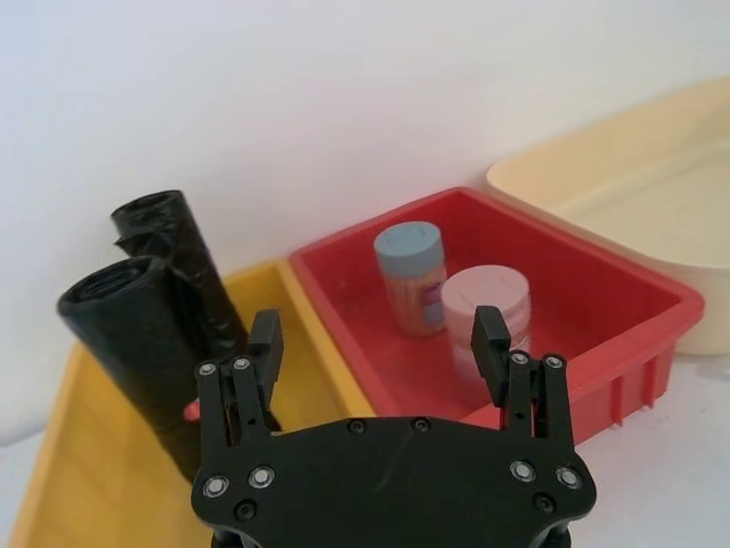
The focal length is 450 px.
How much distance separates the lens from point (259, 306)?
0.39 meters

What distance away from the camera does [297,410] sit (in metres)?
0.32

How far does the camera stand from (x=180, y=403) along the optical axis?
0.703ft

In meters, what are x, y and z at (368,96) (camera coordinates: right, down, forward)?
(0.002, -0.146, 0.384)

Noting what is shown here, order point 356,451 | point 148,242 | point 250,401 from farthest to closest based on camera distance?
point 148,242 → point 250,401 → point 356,451

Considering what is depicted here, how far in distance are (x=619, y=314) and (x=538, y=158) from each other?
0.765 ft

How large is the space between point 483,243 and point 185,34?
0.29 m

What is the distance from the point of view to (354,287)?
0.42 m

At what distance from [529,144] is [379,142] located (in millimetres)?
174

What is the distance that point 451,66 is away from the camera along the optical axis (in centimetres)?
39.8

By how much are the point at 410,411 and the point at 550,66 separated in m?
0.36

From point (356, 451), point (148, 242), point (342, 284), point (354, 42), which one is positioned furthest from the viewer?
point (342, 284)

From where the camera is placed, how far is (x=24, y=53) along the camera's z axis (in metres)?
0.29

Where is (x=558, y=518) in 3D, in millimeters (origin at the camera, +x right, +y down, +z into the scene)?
(40, 53, 94)

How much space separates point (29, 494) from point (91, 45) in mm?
274

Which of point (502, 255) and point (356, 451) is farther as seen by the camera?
point (502, 255)

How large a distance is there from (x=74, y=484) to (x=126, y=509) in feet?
0.14

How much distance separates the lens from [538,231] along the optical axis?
1.097ft

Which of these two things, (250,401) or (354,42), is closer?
(250,401)

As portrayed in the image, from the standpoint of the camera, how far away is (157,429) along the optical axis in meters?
0.22

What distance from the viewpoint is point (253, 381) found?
146mm

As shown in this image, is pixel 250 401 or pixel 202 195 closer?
pixel 250 401

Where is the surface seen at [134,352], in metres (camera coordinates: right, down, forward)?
(-0.101, 0.037, 0.194)
